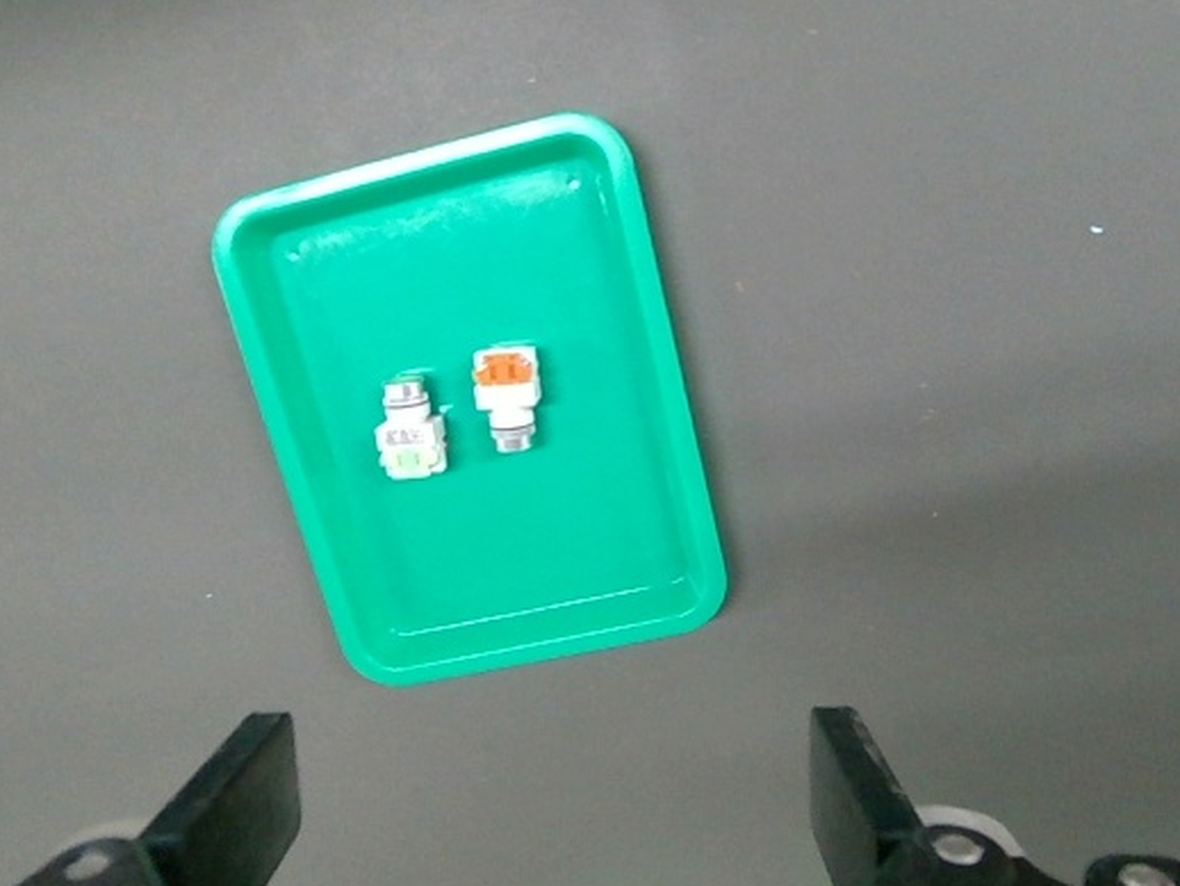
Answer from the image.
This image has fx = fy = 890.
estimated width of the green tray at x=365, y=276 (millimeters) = 264
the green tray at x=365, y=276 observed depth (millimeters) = 560
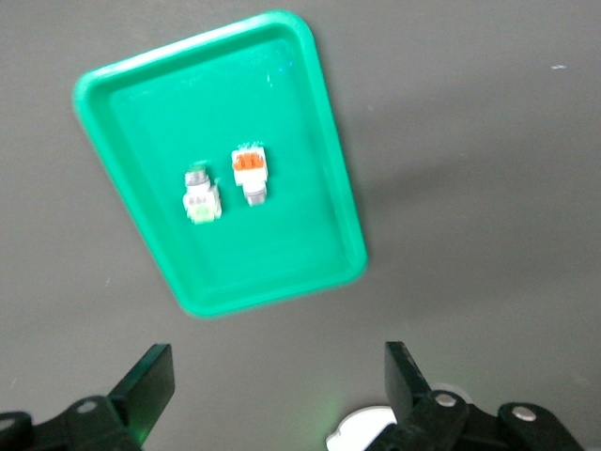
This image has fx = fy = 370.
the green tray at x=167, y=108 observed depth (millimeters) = 412
